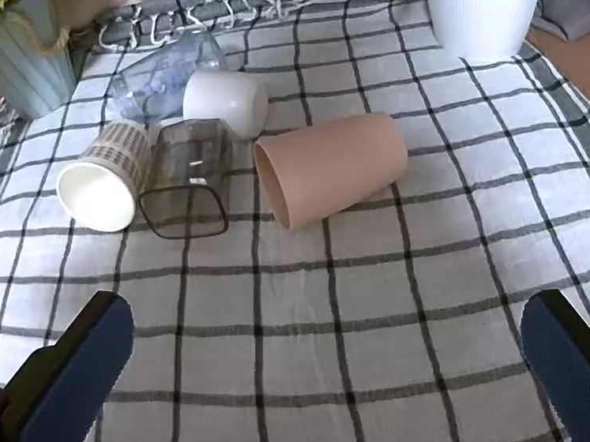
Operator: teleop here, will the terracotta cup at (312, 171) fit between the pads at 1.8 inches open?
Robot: no
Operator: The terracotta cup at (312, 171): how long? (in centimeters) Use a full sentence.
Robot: The overall length of the terracotta cup at (312, 171) works out to 12 centimeters.
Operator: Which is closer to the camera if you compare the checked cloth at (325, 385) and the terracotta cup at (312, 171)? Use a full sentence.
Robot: Comparing the checked cloth at (325, 385) with the terracotta cup at (312, 171), the nearer to the camera is the checked cloth.
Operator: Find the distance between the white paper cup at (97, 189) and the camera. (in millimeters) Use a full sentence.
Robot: From the viewpoint of this photo, the white paper cup at (97, 189) is 379 millimeters away.
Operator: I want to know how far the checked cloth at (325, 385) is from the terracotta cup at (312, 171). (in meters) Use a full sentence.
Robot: A string stretched from the checked cloth at (325, 385) to the terracotta cup at (312, 171) would measure 0.15 meters.
